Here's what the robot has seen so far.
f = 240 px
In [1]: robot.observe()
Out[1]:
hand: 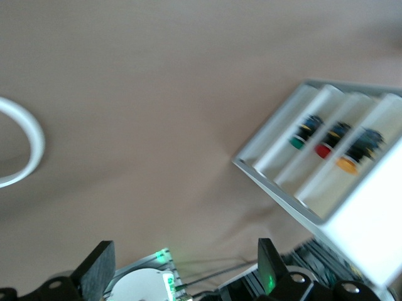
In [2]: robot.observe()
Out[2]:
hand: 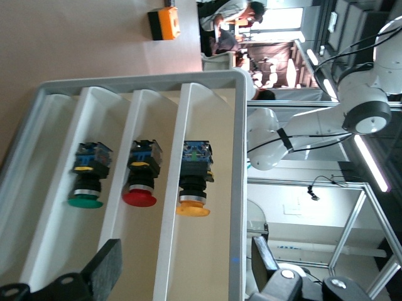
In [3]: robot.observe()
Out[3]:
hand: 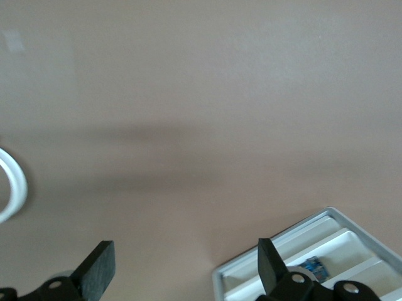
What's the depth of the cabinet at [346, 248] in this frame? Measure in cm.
41.5
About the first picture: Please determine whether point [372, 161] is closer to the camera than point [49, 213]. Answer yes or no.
Yes.
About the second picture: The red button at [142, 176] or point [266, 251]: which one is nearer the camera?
point [266, 251]
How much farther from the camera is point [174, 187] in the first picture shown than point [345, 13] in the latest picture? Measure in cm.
17.2
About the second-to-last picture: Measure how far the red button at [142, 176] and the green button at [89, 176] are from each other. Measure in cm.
6.9
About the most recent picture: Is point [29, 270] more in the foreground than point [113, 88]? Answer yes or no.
No.
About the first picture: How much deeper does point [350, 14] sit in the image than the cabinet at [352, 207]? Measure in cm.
21.2
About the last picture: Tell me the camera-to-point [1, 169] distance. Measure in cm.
44.8
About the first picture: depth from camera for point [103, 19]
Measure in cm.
40.7
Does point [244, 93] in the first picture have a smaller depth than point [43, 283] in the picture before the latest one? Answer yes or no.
No.
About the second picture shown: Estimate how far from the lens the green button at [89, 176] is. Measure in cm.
29.3
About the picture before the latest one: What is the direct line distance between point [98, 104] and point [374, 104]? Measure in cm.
63.2
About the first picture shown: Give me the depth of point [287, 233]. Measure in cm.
81.5
